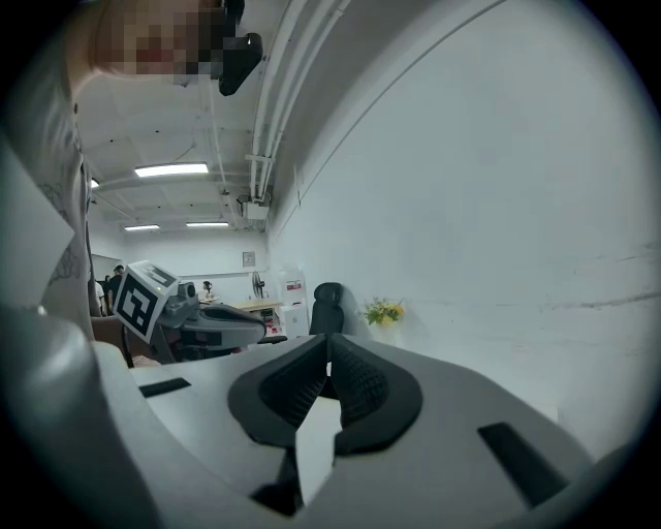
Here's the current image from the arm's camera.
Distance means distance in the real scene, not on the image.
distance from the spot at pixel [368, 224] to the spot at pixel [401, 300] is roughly 423 millimeters
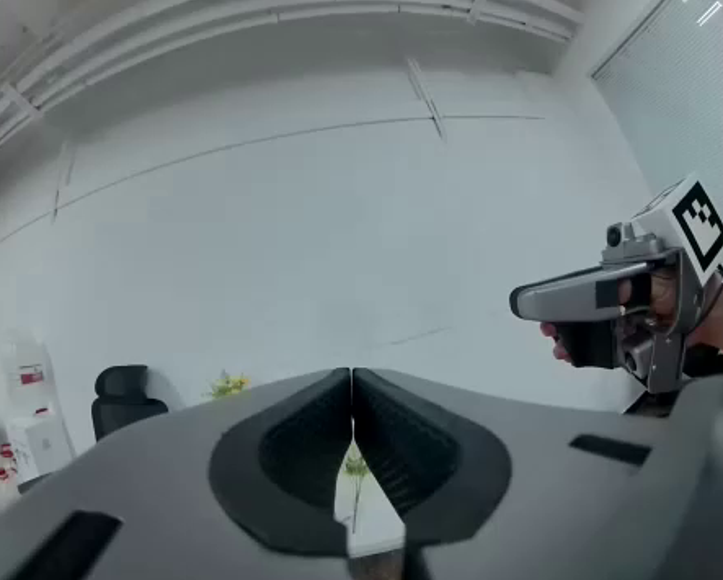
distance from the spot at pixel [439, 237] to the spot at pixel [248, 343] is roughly 941 millimeters
